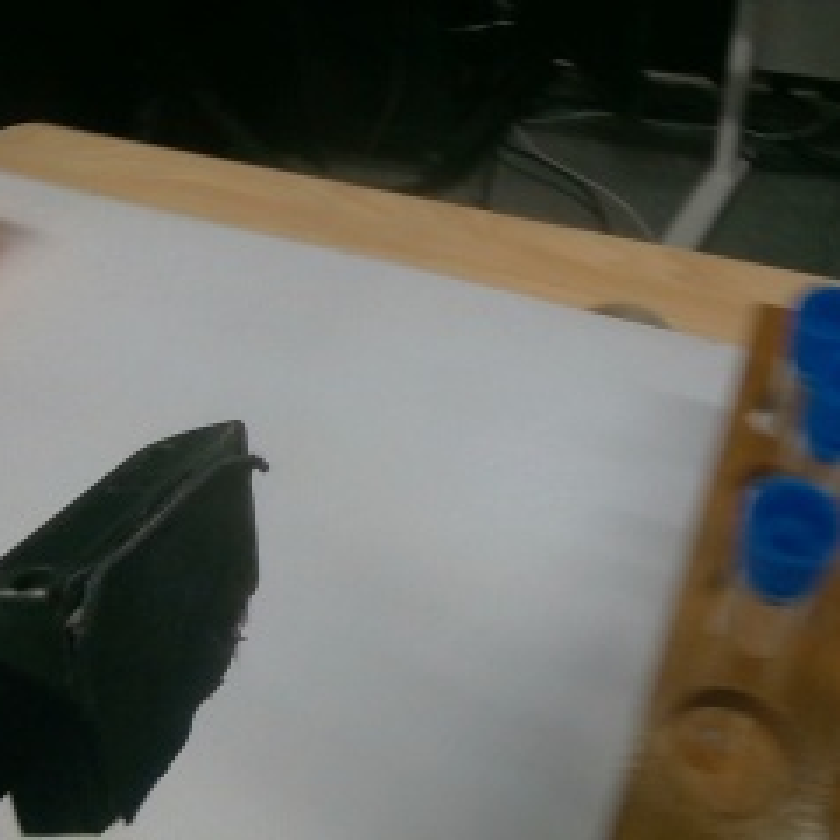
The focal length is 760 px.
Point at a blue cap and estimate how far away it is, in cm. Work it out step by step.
Location: (792, 530)
Endpoints: (787, 601), (798, 480)
Size in the image = √((798 − 787)² + (601 − 480)²) = 121 px
Actual size ≈ 2.0 cm
Distance from the camera = focal length × actual size ÷ size in the image = 760 × 2.0 ÷ 121 = 12.6 cm
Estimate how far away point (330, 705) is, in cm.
23.7
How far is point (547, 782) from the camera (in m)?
0.217
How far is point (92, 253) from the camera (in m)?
0.432
